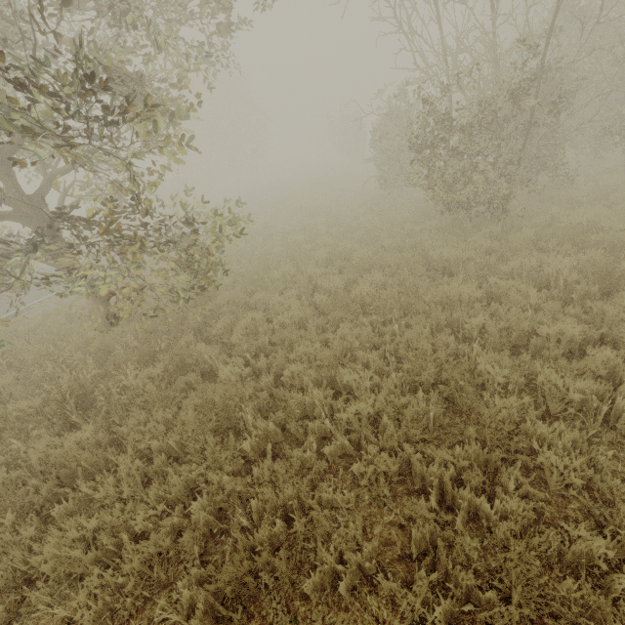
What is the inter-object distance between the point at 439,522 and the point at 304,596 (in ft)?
4.62

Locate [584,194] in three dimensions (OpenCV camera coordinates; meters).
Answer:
(7.97, -3.45, 9.16)

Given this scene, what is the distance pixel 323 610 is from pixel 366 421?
1.88 meters

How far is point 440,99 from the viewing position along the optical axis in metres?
7.39

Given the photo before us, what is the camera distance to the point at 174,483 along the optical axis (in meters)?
3.76

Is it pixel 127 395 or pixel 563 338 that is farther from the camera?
pixel 127 395

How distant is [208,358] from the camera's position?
18.9 feet

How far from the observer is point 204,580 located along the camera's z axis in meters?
2.92

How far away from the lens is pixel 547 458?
10.1 feet

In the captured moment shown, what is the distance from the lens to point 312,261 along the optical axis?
9.05m

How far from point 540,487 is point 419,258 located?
5.96 meters

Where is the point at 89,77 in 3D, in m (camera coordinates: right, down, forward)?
(-2.13, -2.24, 2.98)

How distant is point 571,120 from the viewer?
1233 centimetres

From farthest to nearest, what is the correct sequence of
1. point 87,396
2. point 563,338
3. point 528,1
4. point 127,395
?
point 528,1, point 87,396, point 127,395, point 563,338

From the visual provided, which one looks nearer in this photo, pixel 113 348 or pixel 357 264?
pixel 113 348

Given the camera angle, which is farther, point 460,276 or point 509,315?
point 460,276

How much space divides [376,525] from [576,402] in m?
2.73

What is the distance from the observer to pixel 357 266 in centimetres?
796

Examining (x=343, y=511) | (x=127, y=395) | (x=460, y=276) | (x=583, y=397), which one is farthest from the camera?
(x=460, y=276)

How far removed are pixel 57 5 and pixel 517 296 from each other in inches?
332

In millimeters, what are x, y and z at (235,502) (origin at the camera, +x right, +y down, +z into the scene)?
(-800, 1981, 3260)

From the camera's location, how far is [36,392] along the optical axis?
212 inches
